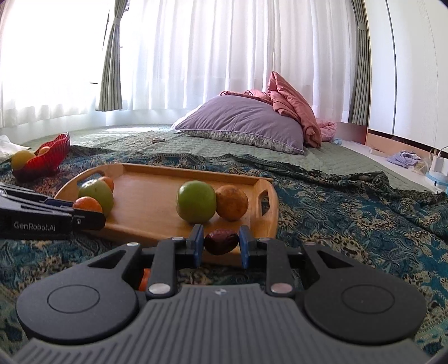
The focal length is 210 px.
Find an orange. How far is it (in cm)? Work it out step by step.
Pixel: (232, 203)
Endpoints: (231, 185), (232, 221)
Span in the image = sqrt((232 - 231)^2 + (221 - 185)^2) = 36 px
Real span: about 5.0 cm
Depth = focal length * real span / span in the image = 210 * 5.0 / 36 = 29.2 cm
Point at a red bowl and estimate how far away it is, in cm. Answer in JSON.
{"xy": [48, 160], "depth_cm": 39.3}
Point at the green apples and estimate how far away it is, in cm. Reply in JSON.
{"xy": [97, 193], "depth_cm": 24.9}
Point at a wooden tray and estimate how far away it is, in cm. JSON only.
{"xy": [151, 182], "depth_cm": 42.2}
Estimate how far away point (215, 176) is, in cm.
44.7
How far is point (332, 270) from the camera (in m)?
0.062
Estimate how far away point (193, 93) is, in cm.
167.5
